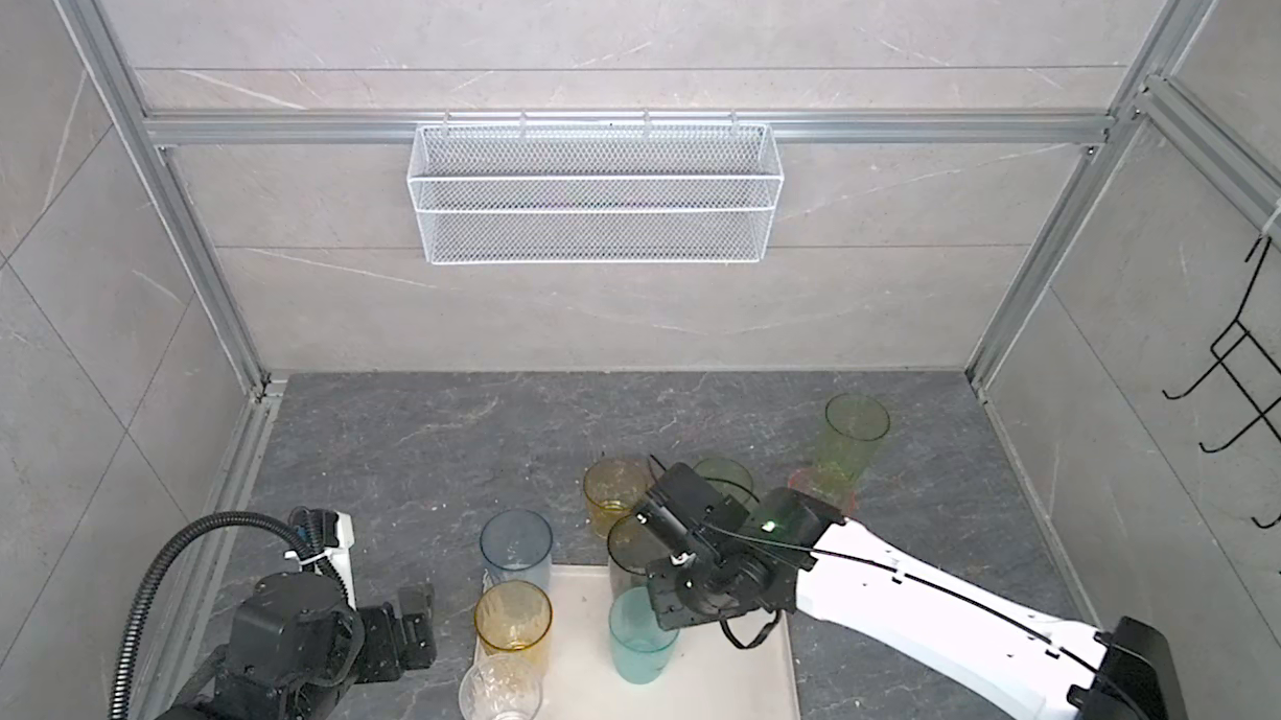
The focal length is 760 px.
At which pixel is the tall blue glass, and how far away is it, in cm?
(517, 535), 87.4 cm
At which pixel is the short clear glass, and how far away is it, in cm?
(499, 691), 84.9 cm
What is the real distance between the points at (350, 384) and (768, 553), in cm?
87.2
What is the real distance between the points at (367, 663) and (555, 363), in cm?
73.1
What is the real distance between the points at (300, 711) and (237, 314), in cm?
83.0
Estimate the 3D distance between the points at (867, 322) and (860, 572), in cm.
76.7
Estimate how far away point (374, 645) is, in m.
0.609
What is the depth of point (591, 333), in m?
1.208
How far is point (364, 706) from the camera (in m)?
0.890
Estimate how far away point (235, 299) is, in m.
1.163
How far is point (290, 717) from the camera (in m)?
0.507
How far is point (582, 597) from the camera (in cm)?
97.7
